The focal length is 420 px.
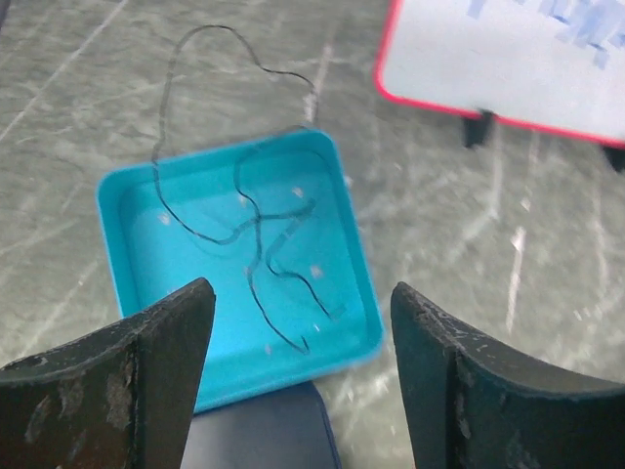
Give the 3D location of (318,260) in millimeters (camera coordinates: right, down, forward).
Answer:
(6, 23, 374)

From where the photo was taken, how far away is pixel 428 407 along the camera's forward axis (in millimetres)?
98

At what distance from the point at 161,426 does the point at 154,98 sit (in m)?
0.339

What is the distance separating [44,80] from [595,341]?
559mm

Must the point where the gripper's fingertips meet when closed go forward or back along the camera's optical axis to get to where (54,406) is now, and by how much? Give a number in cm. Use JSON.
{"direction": "back", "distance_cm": 9.0}

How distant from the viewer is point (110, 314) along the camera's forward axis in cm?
34.9

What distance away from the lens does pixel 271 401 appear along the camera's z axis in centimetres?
35.4

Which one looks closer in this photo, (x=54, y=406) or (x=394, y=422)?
(x=54, y=406)

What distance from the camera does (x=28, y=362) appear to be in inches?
3.04

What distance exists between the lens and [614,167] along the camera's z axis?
0.423 m

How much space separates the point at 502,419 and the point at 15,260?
0.394 m

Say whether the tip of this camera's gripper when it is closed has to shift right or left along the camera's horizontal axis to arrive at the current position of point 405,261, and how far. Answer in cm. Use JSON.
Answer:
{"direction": "right", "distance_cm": 9.0}

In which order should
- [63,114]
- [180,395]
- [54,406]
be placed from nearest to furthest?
[54,406], [180,395], [63,114]

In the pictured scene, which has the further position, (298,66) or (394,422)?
(298,66)

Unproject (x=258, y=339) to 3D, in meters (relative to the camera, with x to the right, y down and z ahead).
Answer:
(-0.046, 0.089, 0.359)

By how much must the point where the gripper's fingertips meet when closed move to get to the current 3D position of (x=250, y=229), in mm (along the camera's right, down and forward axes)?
(-50, -23, 221)

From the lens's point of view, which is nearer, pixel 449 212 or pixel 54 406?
pixel 54 406

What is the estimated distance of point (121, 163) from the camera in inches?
14.38

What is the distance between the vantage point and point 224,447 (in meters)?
0.346

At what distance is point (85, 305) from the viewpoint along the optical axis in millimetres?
348

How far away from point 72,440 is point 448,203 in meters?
0.377

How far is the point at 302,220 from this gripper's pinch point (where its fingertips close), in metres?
0.229

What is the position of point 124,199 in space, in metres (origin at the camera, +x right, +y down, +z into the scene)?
(-0.158, -0.029, 0.357)

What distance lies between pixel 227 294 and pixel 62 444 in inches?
11.86

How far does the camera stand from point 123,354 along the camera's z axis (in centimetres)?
8.2

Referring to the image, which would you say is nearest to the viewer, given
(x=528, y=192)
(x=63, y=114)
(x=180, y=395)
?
(x=180, y=395)

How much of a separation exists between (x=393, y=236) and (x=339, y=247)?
0.052 m
